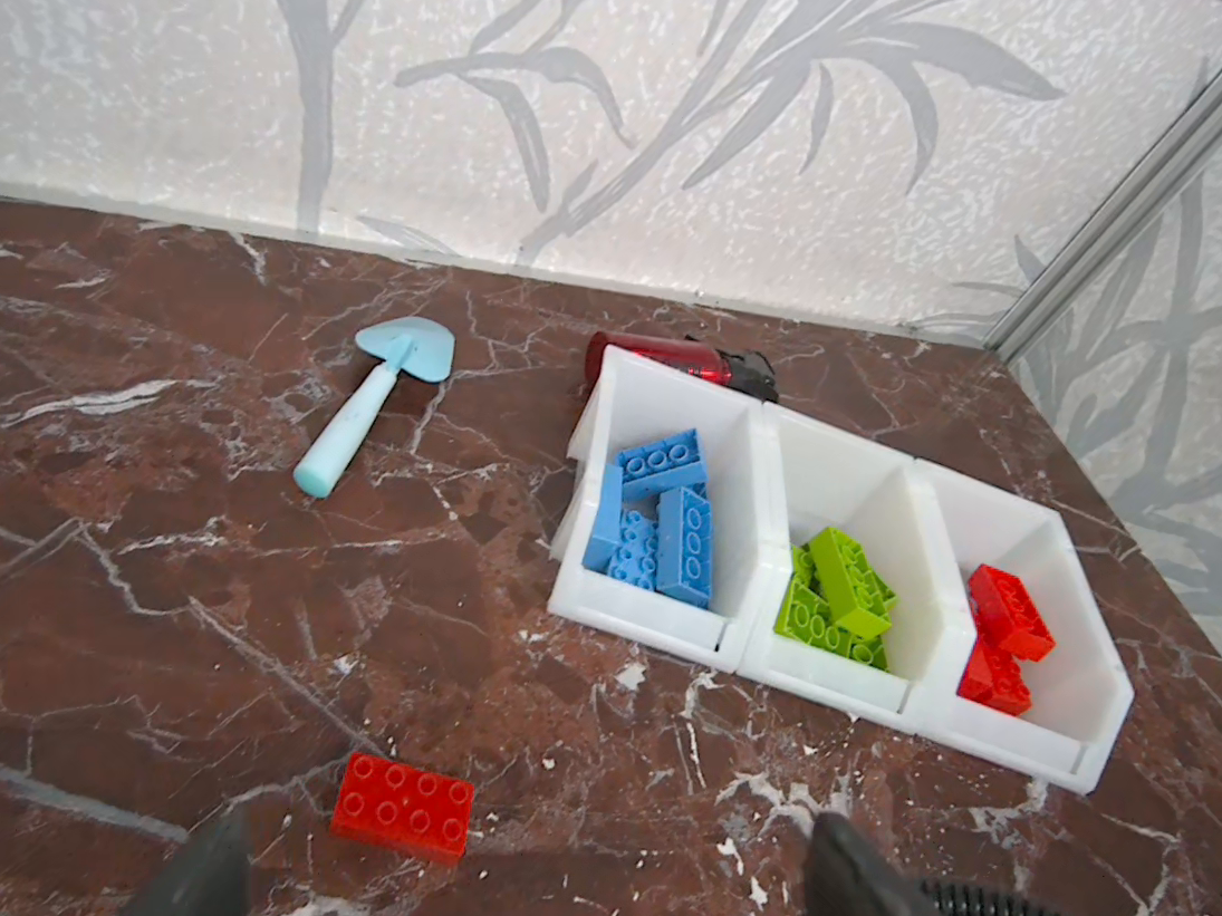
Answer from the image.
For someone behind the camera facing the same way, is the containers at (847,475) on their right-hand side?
Yes.
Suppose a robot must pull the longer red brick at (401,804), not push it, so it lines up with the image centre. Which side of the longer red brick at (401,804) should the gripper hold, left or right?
Right.
